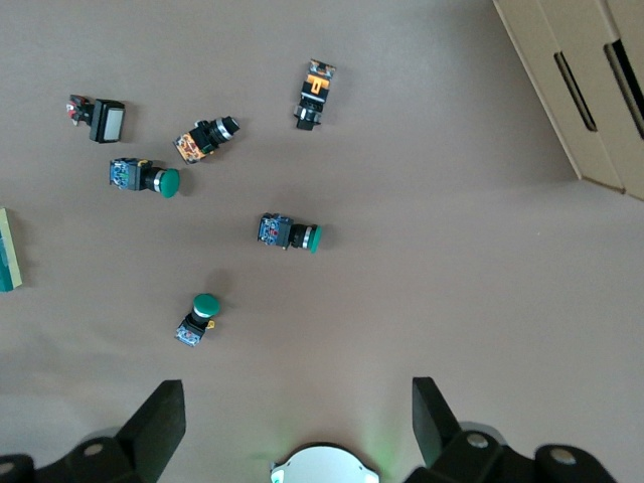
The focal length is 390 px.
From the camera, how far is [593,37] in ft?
1.000

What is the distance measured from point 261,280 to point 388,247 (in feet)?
0.613

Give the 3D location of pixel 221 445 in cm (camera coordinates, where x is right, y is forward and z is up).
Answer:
(-18.0, 67.8, -35.5)

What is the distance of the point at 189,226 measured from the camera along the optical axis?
0.536m

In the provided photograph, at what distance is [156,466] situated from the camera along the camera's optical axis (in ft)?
0.400

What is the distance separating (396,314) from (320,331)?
0.116m

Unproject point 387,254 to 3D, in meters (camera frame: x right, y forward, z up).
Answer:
(0.087, 0.534, -0.015)

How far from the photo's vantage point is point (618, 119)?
0.338m

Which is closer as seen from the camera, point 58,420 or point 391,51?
point 391,51

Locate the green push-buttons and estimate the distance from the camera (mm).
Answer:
(206, 305), 552 mm

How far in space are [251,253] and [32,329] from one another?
0.388 metres

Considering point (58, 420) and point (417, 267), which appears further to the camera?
point (58, 420)

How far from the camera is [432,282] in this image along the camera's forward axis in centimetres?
54.5

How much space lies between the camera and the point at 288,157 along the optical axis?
19.46 inches

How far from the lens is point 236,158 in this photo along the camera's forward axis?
0.498 metres

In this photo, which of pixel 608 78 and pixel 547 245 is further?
pixel 547 245

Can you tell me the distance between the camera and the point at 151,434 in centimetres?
12.1

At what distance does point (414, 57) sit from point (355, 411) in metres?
0.526
